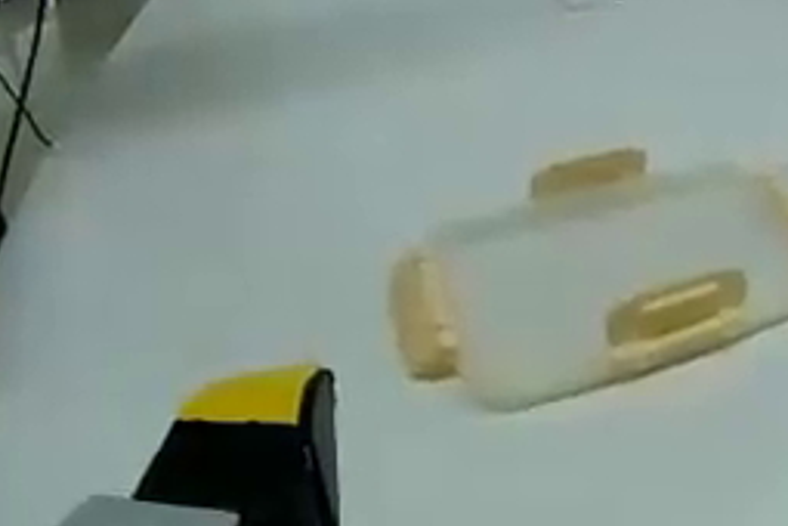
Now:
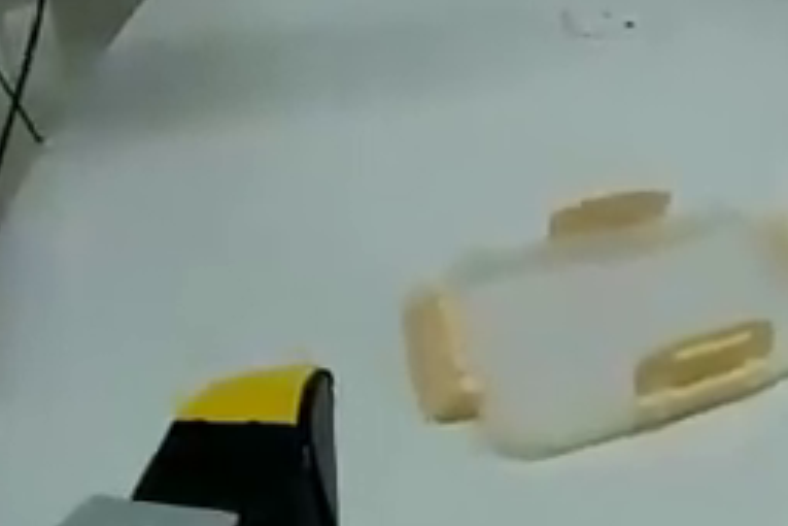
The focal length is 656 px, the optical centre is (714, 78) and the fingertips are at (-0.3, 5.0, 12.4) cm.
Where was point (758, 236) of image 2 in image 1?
[740, 191]
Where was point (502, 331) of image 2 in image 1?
[484, 291]
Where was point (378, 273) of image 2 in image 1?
[367, 244]
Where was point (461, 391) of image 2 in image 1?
[440, 345]
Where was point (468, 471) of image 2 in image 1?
[450, 427]
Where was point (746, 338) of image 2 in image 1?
[714, 288]
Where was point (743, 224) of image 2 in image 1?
[727, 180]
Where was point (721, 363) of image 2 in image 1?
[693, 313]
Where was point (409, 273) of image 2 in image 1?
[396, 241]
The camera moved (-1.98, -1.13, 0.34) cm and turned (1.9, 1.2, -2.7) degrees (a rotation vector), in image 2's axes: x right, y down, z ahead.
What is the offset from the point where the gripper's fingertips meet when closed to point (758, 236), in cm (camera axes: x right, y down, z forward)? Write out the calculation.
Same point in image 1: (740, 191)
Lens distortion: small
Without the rotation = (740, 191) rotated by (-1.9, -1.2, 2.7) degrees = (720, 214)
Shift in x = 720 - 758 = -38 px
Pixels from centre = 720 - 714 = 6 px
Depth = (focal length · move right - pixels from centre · move ahead) / shift = (656 · (-1.98) - 6 · 0.34) / (-38) = (-1298.88 - 2.04) / (-38) = -1300.92 / (-38) = 34.2 cm
Right of the camera ≈ 2.3 cm
Down from the camera ≈ 8.4 cm
From the fingertips = (right, down, depth) - fingertips = (2.3, 8.4, 34.2) - (-0.3, 5.0, 12.4) = (2.6, 3.4, 21.8) cm
Would closing now pinch that exact spot? no
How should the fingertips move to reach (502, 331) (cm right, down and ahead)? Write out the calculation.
Same point in image 1: (484, 291)
Lens distortion: noticeable, but triangulation still works here
Without the rotation = (484, 291) rotated by (-1.9, -1.2, 2.7) degrees = (455, 305)
Shift in x = 455 - 502 = -47 px
Pixels from centre = 455 - 714 = -259 px
Depth = (focal length · move right - pixels from centre · move ahead) / shift = (656 · (-1.98) - (-259) · 0.34) / (-47) = (-1298.88 - (-88.06)) / (-47) = -1210.82 / (-47) = 25.8 cm
Right of the camera ≈ -9.1 cm
Down from the camera ≈ 10.9 cm
From the fingertips = (right, down, depth) - fingertips = (-9.1, 10.9, 25.8) - (-0.3, 5.0, 12.4) = (-8.8, 5.9, 13.4) cm
Would closing now pinch that exact spot? no
